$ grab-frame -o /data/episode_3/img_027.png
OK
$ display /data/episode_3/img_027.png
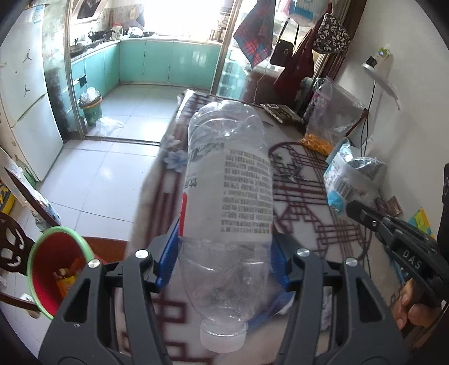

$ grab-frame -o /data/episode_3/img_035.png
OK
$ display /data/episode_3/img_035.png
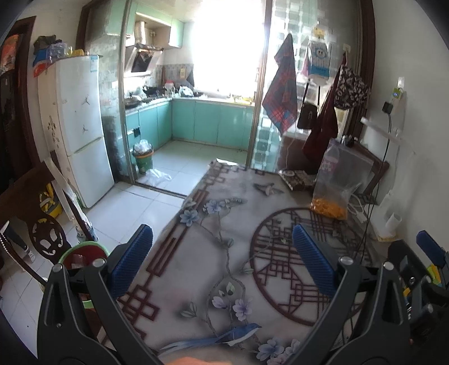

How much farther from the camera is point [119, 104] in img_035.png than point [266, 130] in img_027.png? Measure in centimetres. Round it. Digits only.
78
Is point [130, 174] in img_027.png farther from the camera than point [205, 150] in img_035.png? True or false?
false
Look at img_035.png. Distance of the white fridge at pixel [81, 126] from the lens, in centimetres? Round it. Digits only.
109
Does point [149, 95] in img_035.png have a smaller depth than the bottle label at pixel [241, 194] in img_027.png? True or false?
false
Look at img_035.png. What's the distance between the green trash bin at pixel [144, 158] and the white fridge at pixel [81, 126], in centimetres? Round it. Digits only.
88
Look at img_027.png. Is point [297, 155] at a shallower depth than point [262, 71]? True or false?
true
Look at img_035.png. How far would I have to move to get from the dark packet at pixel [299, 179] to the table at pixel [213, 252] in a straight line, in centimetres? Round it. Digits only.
48
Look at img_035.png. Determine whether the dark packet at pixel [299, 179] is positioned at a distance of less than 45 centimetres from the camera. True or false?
false
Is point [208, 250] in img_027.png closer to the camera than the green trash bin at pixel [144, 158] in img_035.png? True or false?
true
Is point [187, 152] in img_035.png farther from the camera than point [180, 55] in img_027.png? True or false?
true
